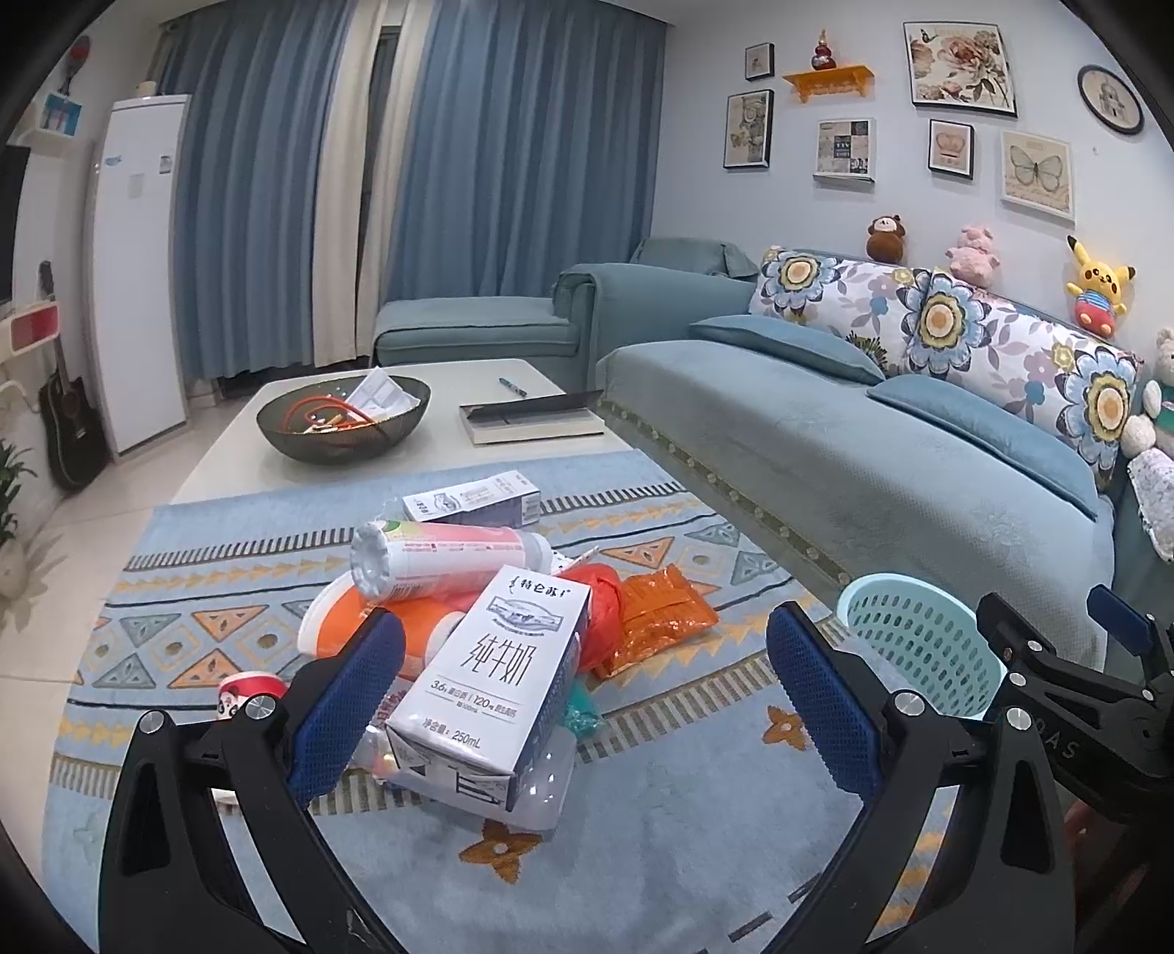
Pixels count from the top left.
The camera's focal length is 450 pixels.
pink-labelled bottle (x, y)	(448, 555)
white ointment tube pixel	no white ointment tube visible
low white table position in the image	(418, 440)
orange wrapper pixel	(661, 613)
